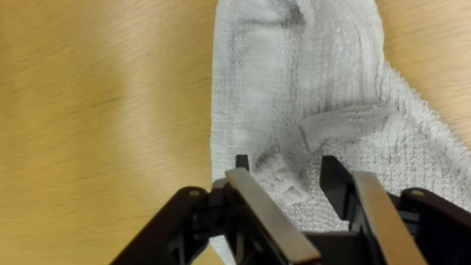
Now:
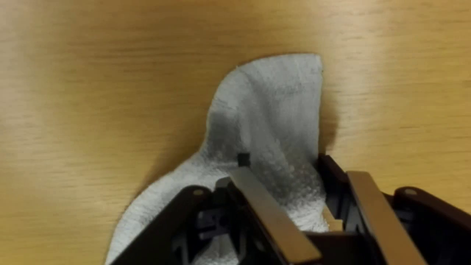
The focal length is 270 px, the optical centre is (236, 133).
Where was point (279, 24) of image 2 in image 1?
out of view
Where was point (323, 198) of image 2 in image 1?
moved
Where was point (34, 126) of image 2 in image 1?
[152, 50]
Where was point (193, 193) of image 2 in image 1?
on the gripper
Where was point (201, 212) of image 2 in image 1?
on the gripper
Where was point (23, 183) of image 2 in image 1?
[150, 104]
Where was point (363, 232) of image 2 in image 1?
on the gripper
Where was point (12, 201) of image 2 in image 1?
[144, 122]
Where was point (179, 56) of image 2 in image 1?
out of view
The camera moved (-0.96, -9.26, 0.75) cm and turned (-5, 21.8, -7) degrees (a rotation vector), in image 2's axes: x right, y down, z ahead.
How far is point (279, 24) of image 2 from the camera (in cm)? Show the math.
Match in image 1: out of view, so can't triangulate
Estimated depth ~ 14.2 cm
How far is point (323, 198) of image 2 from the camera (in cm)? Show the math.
Match in image 1: it moved, so can't triangulate
Estimated depth ~ 15.2 cm
